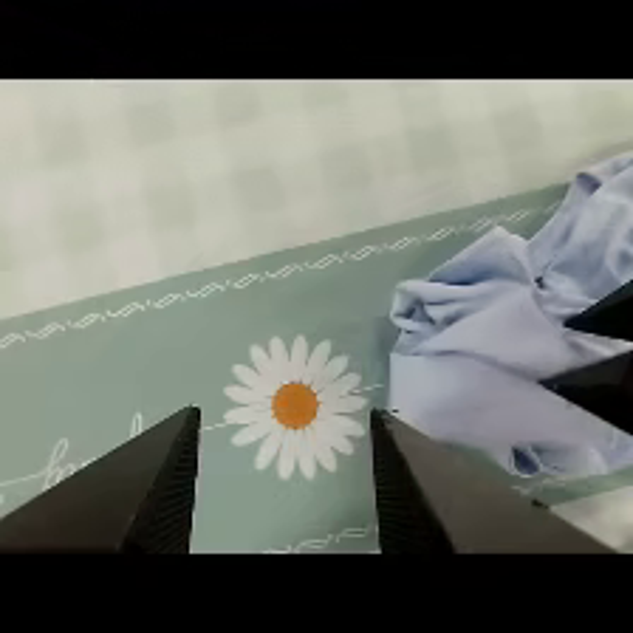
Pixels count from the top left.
The distance from the surface at <580, 521> to the surface at <216, 348> is 33.5 cm.
The surface at <453, 371> sits 56.8 cm from the camera.
The surface at <170, 111> has a depth from the camera of 59.2 cm.
The surface at <580, 521> sits 56.2 cm from the camera.
As the crow flies, the surface at <221, 286> to the surface at <498, 207> is 24.8 cm.
The distance from the camera to the surface at <216, 348> is 57.1 cm.
The estimated depth of the surface at <498, 207> from the camera is 58.8 cm.
Seen from the camera, the surface at <515, 447> lies at a depth of 56.6 cm.
